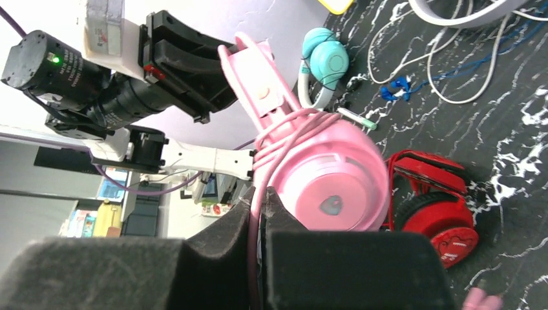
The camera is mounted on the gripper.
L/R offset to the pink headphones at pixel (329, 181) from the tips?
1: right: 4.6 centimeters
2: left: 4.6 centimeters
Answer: 1: right: 4.6 centimeters
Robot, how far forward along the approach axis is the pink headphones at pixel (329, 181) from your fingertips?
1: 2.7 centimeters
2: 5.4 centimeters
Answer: 1: 2.7 centimeters
